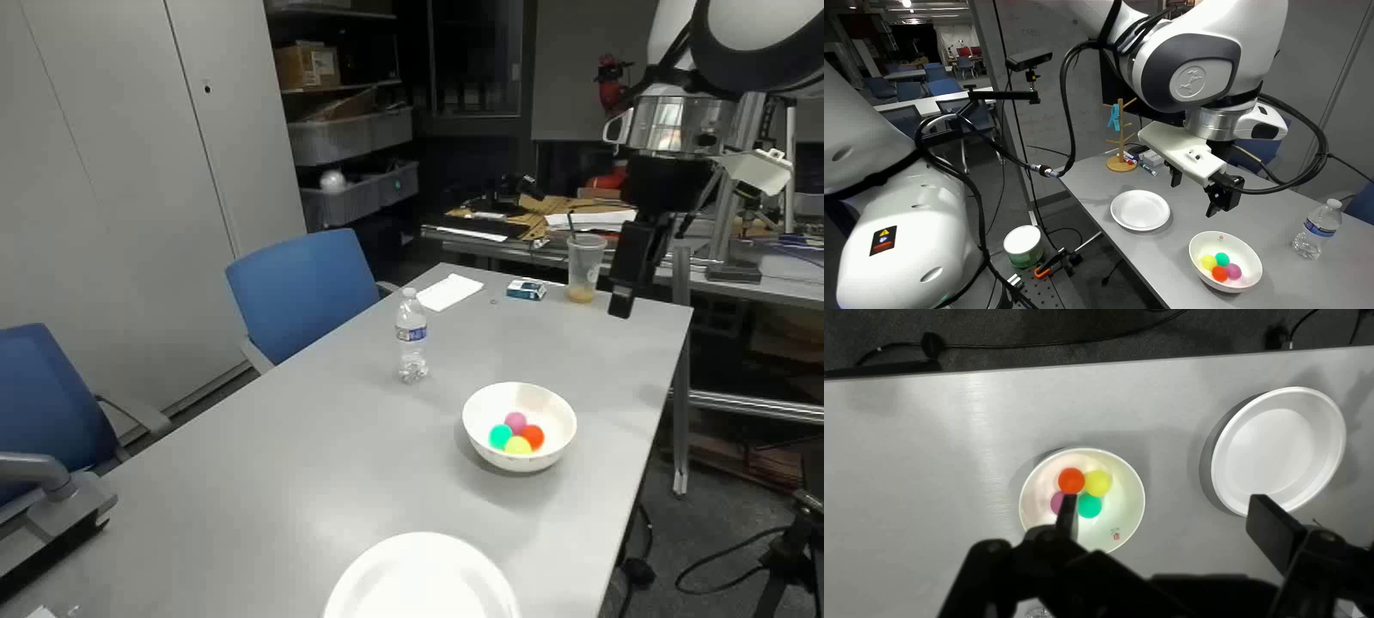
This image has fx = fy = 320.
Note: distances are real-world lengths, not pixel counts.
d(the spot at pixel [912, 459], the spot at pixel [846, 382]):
12.4 centimeters
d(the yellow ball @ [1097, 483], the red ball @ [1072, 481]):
3.8 centimeters
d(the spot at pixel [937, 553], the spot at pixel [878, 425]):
22.3 centimeters
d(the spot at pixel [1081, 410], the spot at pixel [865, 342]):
93.1 centimeters
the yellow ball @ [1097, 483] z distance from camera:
46.3 centimeters
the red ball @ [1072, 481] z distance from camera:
45.5 centimeters
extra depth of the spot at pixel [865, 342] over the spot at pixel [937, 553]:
46.5 centimeters
